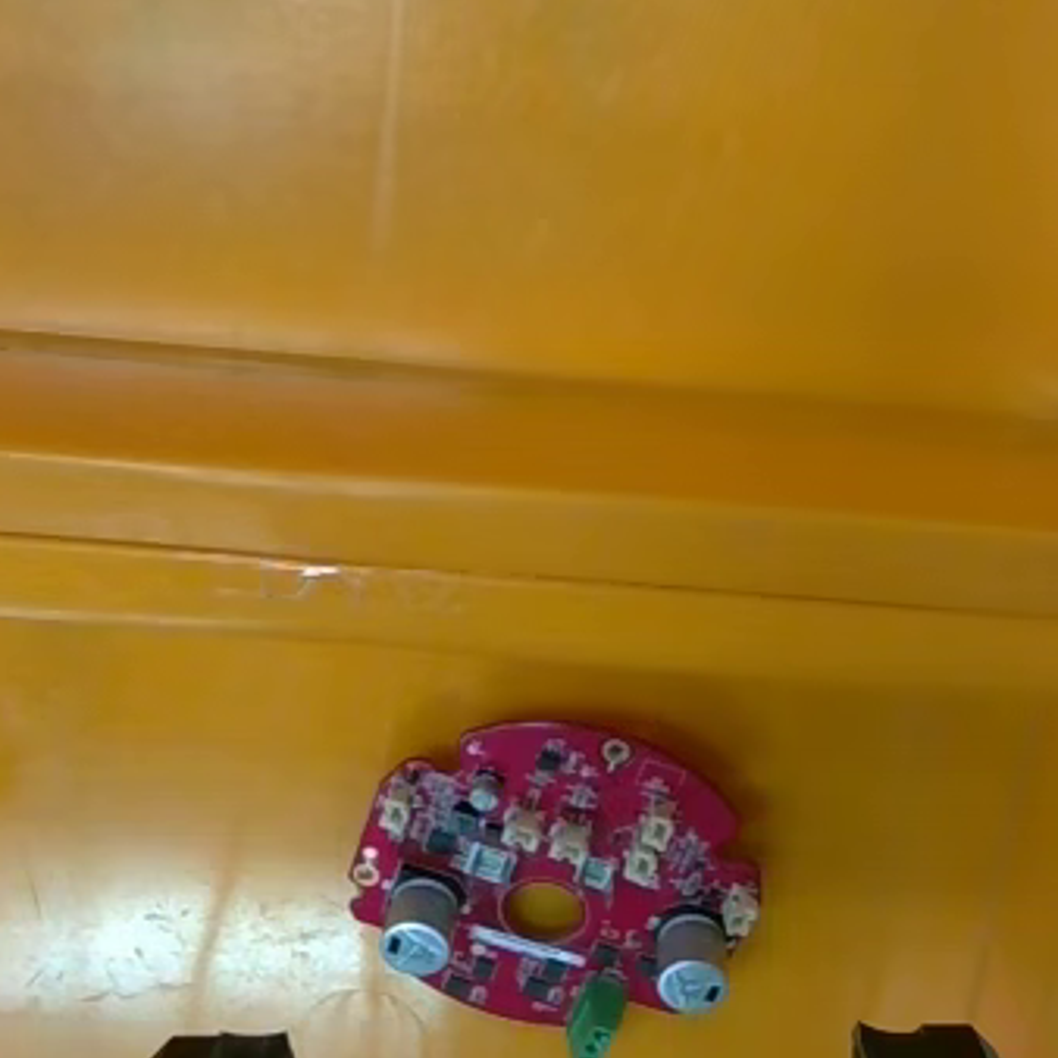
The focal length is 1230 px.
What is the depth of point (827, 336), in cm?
25.6
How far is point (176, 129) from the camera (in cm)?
24.4
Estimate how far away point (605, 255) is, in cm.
25.2
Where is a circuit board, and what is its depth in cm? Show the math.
Position in the image: (611, 843)
Edge pixels: (367, 821), (750, 930)
Size in pixels = √((750 − 367)² + (930 − 821)²) = 398 px
True size ≈ 9.1 cm
Depth = focal length × true size / size in pixels = 1230 × 9.1 / 398 = 28.1 cm
